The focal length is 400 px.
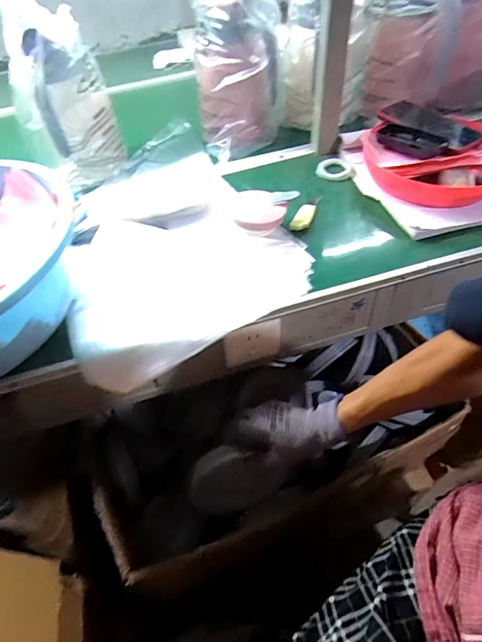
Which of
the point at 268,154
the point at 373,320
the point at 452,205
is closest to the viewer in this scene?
the point at 452,205

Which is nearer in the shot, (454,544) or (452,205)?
(454,544)

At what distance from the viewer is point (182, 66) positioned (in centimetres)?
103.5

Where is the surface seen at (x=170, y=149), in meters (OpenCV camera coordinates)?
(-0.114, -0.276, 0.610)

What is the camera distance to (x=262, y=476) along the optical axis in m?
0.55

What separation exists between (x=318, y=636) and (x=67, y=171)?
29.40 inches

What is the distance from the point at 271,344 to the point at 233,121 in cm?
44.7

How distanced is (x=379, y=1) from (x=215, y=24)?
12.59 inches

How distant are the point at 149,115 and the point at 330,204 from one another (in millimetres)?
743

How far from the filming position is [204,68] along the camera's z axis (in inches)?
27.04

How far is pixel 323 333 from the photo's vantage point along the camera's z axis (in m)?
0.64

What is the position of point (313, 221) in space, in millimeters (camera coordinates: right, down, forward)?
(110, -152, 598)

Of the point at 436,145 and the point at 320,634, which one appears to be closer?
the point at 320,634

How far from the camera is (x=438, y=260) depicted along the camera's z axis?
0.54 metres

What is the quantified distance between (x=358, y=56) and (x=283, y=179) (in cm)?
31.6

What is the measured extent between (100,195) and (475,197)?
1.832ft

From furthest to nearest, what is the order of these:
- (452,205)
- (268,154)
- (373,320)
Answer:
1. (268,154)
2. (373,320)
3. (452,205)

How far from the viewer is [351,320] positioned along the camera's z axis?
0.63 m

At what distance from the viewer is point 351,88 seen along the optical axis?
786mm

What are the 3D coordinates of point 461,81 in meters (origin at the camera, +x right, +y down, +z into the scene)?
(0.442, -0.482, 0.781)

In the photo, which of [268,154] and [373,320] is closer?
[373,320]

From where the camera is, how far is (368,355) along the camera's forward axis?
789mm

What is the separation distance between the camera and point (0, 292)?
475 millimetres
